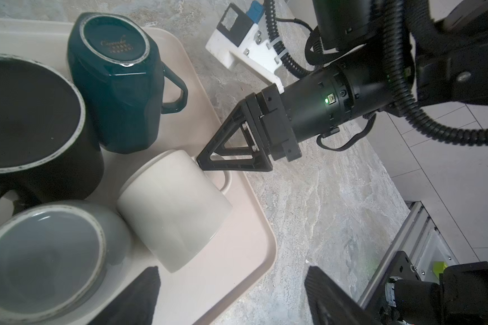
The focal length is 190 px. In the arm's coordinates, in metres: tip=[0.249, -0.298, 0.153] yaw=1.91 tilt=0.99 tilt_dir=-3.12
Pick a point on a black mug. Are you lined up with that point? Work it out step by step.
Black mug: at (23, 120)
Spot straight below the gripper: (179, 266)
Error right in the picture ≈ -0.125 m
Error up in the picture ≈ 0.079 m
Picture right, in the arm's axes = (cos(yaw), sin(yaw)) = (cos(1.91), sin(1.91)) = (-0.333, 0.943)
Picture up, in the arm's axes = (-sin(yaw), cos(yaw)) = (-0.943, -0.333)
Move = error right * picture right + error up * picture up = -0.125 * (-0.333, 0.943) + 0.079 * (-0.943, -0.333) = (-0.033, -0.144) m
Target = tip + move = (0.249, -0.298) + (-0.033, -0.144) = (0.216, -0.442) m
Distance to move = sqrt((-0.033)^2 + (-0.144)^2) = 0.148 m
Lined up (within 0.02 m)? 0.148 >= 0.02, so no
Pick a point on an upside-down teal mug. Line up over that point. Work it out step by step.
Upside-down teal mug: at (115, 85)
Spot straight below the gripper: (179, 266)
Error right in the picture ≈ -0.083 m
Error up in the picture ≈ 0.118 m
Picture right, in the arm's axes = (cos(yaw), sin(yaw)) = (cos(1.91), sin(1.91)) = (-0.333, 0.943)
Picture up, in the arm's axes = (-sin(yaw), cos(yaw)) = (-0.943, -0.333)
Move = error right * picture right + error up * picture up = -0.083 * (-0.333, 0.943) + 0.118 * (-0.943, -0.333) = (-0.084, -0.118) m
Target = tip + move = (0.249, -0.298) + (-0.084, -0.118) = (0.165, -0.416) m
Distance to move = sqrt((-0.084)^2 + (-0.118)^2) = 0.145 m
Lined up before moving (within 0.02 m)? 0.145 >= 0.02, so no
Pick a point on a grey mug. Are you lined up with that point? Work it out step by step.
Grey mug: at (40, 259)
Spot straight below the gripper: (179, 266)
Error right in the picture ≈ -0.089 m
Error up in the picture ≈ 0.005 m
Picture right, in the arm's axes = (cos(yaw), sin(yaw)) = (cos(1.91), sin(1.91)) = (-0.333, 0.943)
Picture up, in the arm's axes = (-sin(yaw), cos(yaw)) = (-0.943, -0.333)
Move = error right * picture right + error up * picture up = -0.089 * (-0.333, 0.943) + 0.005 * (-0.943, -0.333) = (0.025, -0.086) m
Target = tip + move = (0.249, -0.298) + (0.025, -0.086) = (0.274, -0.384) m
Distance to move = sqrt(0.025^2 + (-0.086)^2) = 0.090 m
Lined up (within 0.02 m)? 0.090 >= 0.02, so no
